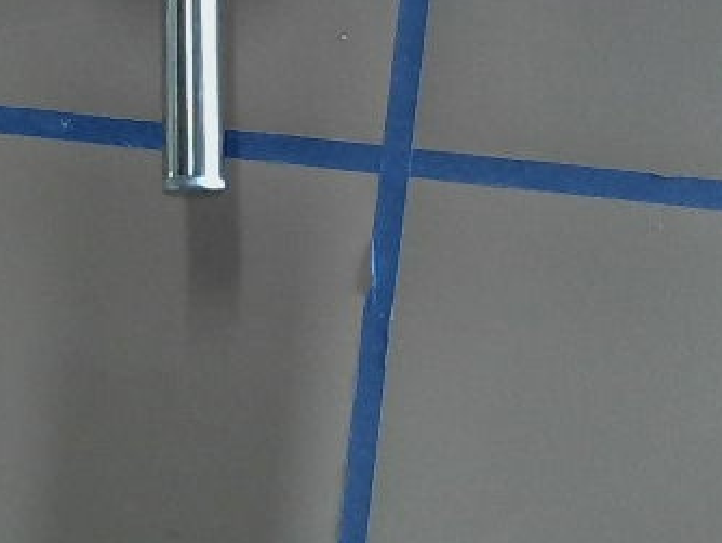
How much is the distance from the spot at pixel 63,306 to the spot at pixel 409,420 in meters? Roughly is fine. Return JSON.
Answer:
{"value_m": 0.13}
depth from camera for the spot at pixel 632,492
Answer in meters. Roughly is fine. Return JSON.
Answer:
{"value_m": 0.35}
In this picture, how far from the camera is the spot at pixel 498,440 in meters? Roughly is fine. Return JSON.
Answer:
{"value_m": 0.35}
